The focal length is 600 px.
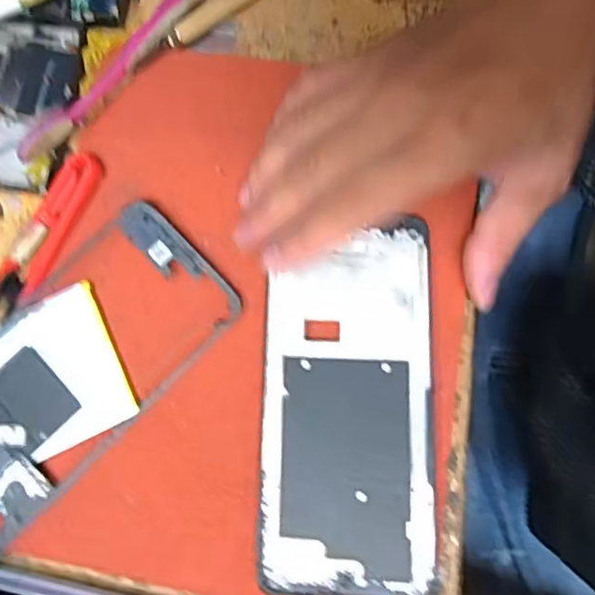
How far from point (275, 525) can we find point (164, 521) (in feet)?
0.167

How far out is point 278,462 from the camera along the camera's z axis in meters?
0.275

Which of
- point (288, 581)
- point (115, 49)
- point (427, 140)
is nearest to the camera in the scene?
point (427, 140)

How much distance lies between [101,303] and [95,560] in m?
0.114

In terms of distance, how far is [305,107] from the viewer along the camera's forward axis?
0.856ft

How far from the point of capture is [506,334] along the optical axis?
1.472ft

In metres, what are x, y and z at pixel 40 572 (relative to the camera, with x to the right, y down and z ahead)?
(-0.116, 0.122, 0.280)

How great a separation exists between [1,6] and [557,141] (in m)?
0.277

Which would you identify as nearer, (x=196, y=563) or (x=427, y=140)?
(x=427, y=140)

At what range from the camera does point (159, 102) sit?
11.57 inches

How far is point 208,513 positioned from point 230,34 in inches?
9.45

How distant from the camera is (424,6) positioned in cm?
30.3

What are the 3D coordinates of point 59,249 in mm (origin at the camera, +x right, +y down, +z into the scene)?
(-118, -24, 289)

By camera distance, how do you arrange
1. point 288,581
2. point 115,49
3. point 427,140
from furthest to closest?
1. point 115,49
2. point 288,581
3. point 427,140

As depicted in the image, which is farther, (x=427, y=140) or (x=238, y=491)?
(x=238, y=491)

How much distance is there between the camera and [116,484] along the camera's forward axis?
11.03 inches

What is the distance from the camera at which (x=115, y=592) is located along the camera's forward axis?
0.914 feet

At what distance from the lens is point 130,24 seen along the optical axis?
309mm

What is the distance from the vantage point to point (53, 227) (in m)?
0.290

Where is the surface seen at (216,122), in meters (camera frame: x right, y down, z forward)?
(-0.041, -0.090, 0.293)

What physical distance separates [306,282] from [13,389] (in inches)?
5.70

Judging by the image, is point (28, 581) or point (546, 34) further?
point (28, 581)

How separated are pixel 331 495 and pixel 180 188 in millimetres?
159
